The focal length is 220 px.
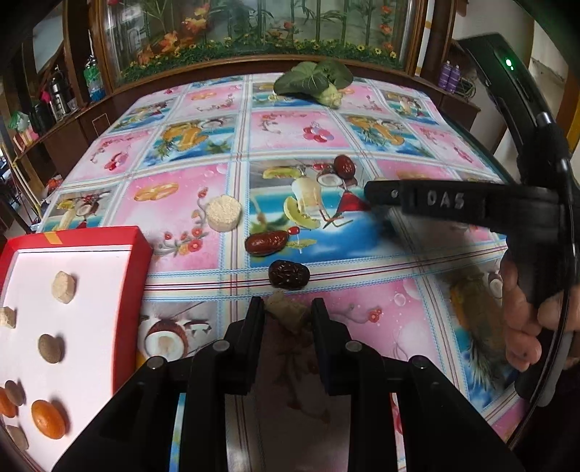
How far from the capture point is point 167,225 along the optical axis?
176 mm

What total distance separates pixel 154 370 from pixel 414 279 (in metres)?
0.176

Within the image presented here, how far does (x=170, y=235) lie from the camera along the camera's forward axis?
0.171m

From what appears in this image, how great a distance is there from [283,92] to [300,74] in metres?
0.049

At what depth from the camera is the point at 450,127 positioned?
38.0cm

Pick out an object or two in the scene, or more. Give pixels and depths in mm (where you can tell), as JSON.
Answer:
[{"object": "reddish-brown date", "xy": [267, 242], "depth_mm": 155}, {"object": "leafy green vegetable", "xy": [313, 82], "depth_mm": 311}, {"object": "small tan chunk", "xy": [289, 313], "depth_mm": 131}, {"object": "pale round cake", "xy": [223, 213], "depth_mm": 167}, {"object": "red box", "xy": [73, 309]}, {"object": "dark wrinkled date", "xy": [289, 275], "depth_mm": 139}]

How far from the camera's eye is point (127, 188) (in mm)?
206

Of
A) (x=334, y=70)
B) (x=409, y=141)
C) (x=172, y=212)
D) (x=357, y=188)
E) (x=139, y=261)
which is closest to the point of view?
(x=139, y=261)

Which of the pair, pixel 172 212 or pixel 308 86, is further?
pixel 308 86

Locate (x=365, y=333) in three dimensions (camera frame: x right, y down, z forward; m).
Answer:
(0.050, 0.056, 0.131)

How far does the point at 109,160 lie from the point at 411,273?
1.336 ft

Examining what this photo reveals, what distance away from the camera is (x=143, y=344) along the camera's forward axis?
11.7cm

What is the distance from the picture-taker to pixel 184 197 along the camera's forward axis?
0.196 meters

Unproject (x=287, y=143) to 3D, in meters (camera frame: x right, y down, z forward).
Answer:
(-0.001, -0.124, 0.252)

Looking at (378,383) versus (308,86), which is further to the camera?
(308,86)

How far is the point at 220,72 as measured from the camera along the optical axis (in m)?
0.866

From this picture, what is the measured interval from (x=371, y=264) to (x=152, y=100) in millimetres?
574

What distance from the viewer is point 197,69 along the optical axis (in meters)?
0.817
